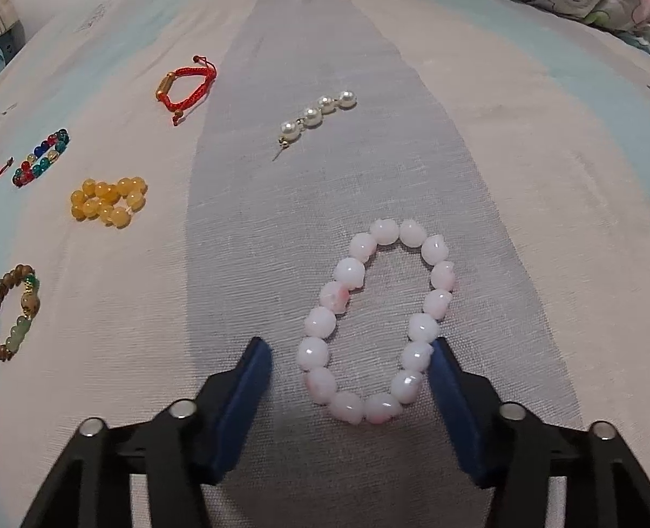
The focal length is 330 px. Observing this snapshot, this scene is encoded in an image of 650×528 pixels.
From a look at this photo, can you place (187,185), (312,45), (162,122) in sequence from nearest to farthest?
(187,185) < (162,122) < (312,45)

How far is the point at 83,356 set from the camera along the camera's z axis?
0.12 metres

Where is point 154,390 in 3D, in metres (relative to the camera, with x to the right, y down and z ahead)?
(-0.067, 0.048, 0.110)

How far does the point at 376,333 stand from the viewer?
0.12 metres

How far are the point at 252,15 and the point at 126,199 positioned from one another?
0.35 m

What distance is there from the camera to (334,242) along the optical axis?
137mm

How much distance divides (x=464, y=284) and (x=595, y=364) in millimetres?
69

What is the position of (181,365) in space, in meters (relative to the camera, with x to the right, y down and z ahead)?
(-0.055, 0.038, 0.114)

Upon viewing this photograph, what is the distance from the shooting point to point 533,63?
230mm

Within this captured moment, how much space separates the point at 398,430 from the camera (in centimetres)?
9.8

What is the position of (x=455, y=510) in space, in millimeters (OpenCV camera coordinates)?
(41, 82, 81)

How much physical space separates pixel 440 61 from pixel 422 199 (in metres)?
0.16

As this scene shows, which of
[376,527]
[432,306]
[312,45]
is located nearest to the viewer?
[376,527]

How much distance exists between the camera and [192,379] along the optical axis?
0.366 ft

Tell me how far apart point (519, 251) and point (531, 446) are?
0.305 feet

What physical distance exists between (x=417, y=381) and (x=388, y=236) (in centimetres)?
5.9

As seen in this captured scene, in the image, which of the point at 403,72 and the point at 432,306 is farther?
the point at 403,72

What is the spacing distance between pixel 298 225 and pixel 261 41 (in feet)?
0.79

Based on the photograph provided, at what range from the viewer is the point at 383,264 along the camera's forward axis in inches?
5.12

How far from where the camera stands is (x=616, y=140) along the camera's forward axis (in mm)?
167

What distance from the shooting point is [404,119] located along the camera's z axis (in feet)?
0.58

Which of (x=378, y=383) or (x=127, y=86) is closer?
(x=378, y=383)

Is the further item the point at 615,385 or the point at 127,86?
the point at 127,86
